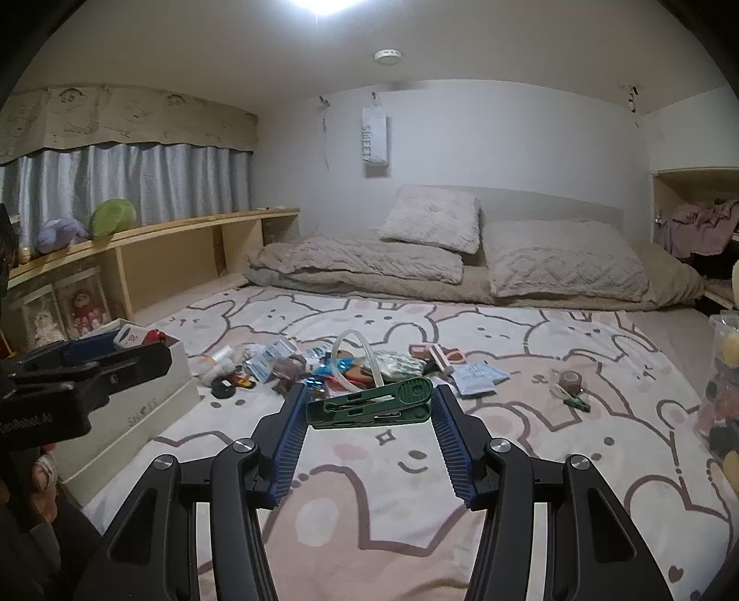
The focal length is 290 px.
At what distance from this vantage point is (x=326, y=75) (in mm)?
952

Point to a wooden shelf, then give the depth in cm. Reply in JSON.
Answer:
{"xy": [185, 259], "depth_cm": 103.7}

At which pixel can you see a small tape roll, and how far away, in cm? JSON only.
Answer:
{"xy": [571, 379], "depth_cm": 41.4}

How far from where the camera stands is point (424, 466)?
12.25 inches

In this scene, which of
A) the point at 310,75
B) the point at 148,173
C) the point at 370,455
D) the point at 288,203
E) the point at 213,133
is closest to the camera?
the point at 370,455

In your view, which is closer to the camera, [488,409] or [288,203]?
[488,409]

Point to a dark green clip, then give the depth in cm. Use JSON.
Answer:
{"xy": [370, 405], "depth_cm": 10.8}

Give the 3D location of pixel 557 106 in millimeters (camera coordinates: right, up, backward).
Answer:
(895, 1022, -868)

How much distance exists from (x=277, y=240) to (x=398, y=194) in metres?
0.738

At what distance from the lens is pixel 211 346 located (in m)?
0.633

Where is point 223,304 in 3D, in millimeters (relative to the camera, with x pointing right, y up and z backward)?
(-507, 47, -880)

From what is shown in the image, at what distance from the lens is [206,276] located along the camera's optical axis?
1175 millimetres

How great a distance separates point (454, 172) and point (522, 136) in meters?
0.401

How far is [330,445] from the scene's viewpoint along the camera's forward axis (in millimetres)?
355

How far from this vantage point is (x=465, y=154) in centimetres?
111.7

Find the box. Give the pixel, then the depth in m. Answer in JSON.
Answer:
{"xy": [180, 370], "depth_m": 0.385}

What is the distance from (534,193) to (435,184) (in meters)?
0.476

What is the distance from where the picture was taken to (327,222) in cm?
143.2

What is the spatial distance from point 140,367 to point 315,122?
5.130 ft

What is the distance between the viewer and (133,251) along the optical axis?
0.772 m

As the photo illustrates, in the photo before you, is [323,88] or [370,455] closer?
[370,455]
